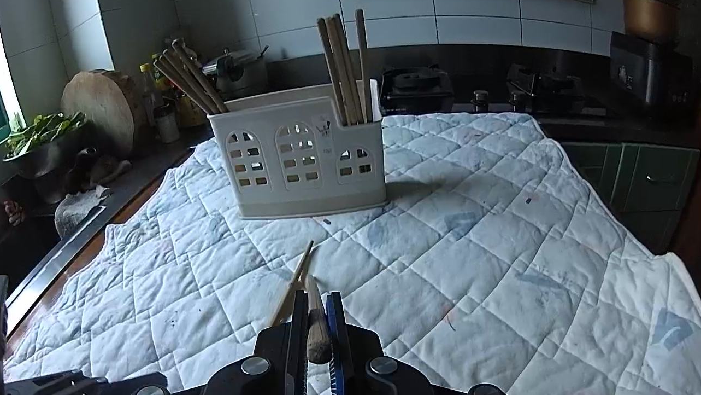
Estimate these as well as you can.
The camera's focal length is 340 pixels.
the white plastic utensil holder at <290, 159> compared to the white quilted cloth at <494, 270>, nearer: The white quilted cloth
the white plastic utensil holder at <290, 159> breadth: 18 cm
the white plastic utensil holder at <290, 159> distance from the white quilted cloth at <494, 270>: 24 cm
